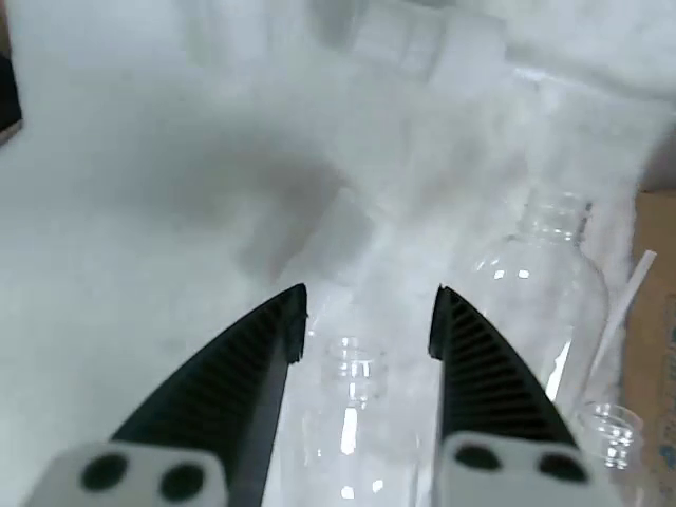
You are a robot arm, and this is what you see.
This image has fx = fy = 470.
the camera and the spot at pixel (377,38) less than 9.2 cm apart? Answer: No
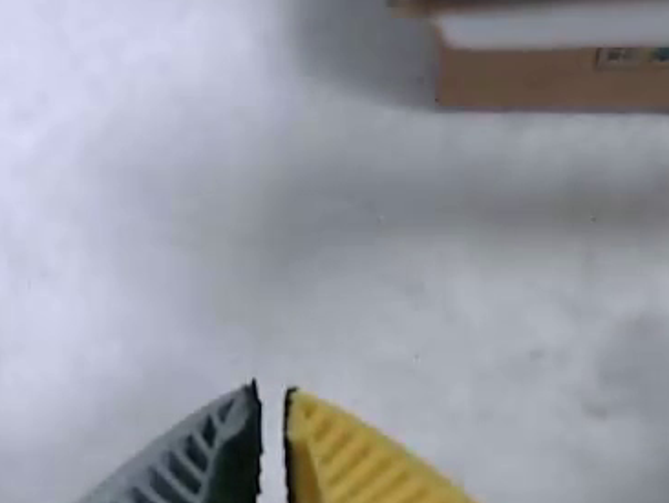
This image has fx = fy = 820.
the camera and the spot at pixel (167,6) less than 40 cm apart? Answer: Yes
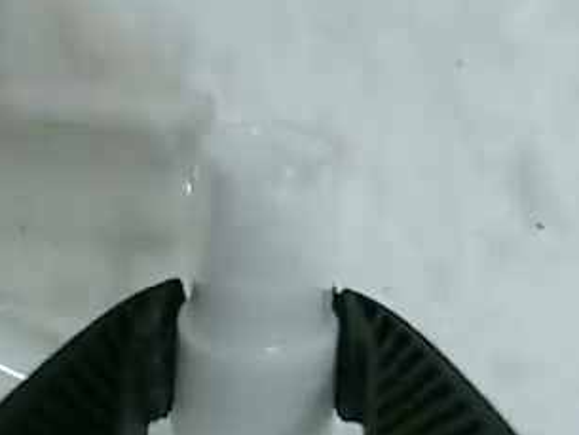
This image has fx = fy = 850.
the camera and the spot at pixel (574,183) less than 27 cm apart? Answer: Yes
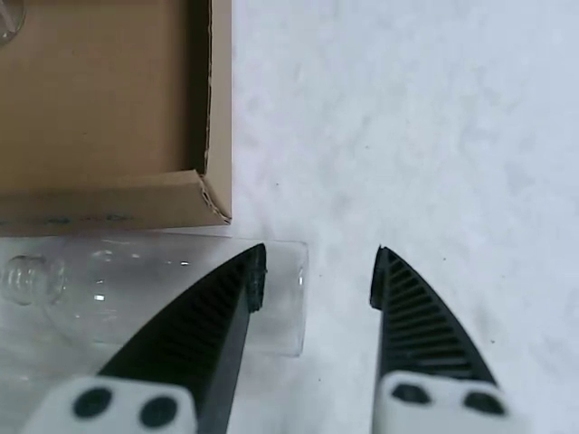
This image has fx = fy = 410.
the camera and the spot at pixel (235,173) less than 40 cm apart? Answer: Yes
